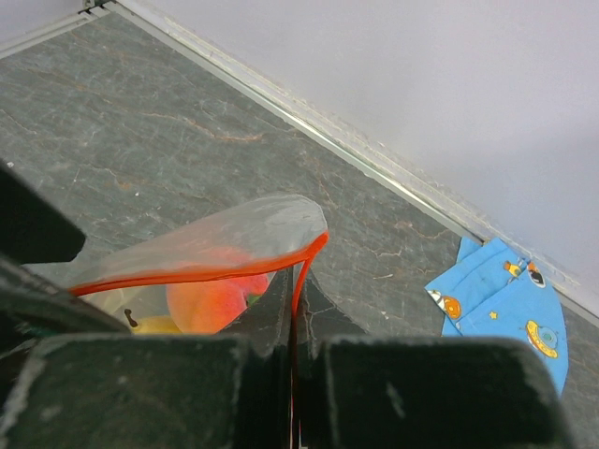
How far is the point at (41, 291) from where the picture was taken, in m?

0.084 meters

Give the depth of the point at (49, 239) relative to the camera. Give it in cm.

13.4 centimeters

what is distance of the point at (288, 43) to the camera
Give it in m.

0.569 meters

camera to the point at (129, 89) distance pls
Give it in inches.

21.3 inches

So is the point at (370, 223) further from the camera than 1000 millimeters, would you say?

nope

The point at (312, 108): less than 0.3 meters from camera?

nope

